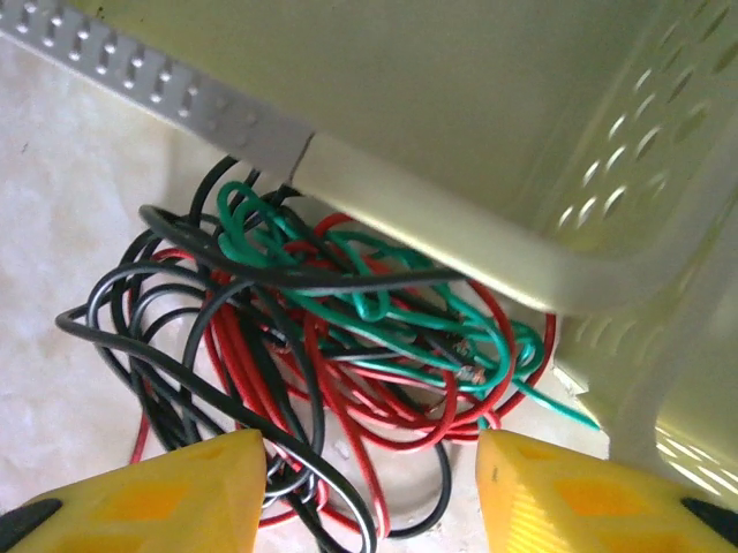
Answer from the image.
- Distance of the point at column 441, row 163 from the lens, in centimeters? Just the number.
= 15.8
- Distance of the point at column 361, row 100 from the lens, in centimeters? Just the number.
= 16.2
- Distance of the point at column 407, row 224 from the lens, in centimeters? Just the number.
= 7.7
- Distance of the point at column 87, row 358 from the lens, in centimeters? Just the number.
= 17.5
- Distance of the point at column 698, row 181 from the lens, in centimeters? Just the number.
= 7.3
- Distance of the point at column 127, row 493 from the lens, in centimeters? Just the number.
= 6.7
